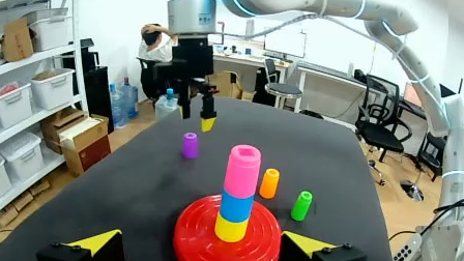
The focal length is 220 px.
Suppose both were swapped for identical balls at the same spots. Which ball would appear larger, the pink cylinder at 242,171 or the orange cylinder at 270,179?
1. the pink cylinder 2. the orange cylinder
1
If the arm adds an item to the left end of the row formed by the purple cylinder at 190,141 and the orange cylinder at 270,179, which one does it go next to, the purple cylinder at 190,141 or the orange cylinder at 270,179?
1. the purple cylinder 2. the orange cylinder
1
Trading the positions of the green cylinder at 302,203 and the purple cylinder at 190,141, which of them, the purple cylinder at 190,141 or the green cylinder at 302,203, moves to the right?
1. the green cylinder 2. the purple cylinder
2
